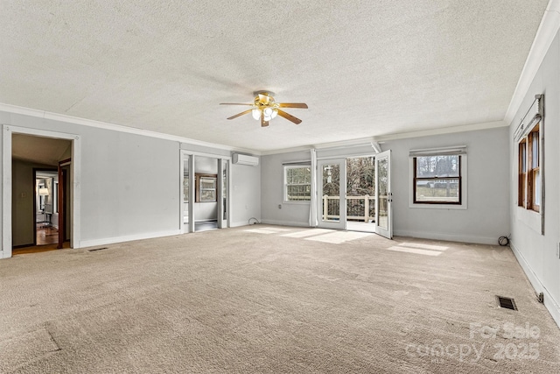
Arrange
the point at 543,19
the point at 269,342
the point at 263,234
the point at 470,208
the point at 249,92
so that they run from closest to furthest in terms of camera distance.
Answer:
the point at 269,342 → the point at 543,19 → the point at 249,92 → the point at 470,208 → the point at 263,234

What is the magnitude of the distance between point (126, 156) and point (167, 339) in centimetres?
498

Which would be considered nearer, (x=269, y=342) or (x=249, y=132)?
(x=269, y=342)

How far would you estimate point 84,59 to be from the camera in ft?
9.27

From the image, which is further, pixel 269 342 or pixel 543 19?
pixel 543 19

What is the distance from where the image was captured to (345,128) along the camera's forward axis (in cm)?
590

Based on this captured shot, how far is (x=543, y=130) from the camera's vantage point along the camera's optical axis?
2.69 m

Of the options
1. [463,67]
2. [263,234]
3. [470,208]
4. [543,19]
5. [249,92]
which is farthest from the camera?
[263,234]

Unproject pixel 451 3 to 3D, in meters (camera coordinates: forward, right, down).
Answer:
(1.99, 1.24, -1.32)

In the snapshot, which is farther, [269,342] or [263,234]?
[263,234]

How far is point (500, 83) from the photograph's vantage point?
11.5ft

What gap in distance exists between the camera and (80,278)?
3314 mm

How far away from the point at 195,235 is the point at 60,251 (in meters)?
2.60

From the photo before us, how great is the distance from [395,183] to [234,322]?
5.48 meters

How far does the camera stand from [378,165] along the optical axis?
6.76m

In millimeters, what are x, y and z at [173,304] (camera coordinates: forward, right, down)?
(2514, -969, 1068)

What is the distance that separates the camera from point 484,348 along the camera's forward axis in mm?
1794

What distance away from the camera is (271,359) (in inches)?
65.7

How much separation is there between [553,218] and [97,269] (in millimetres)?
5022

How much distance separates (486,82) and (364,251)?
2.95 m

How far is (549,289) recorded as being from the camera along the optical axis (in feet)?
8.00

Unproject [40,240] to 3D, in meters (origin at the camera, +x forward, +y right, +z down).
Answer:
(7.92, -6.87, 1.53)

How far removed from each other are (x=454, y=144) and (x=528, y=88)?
7.91ft
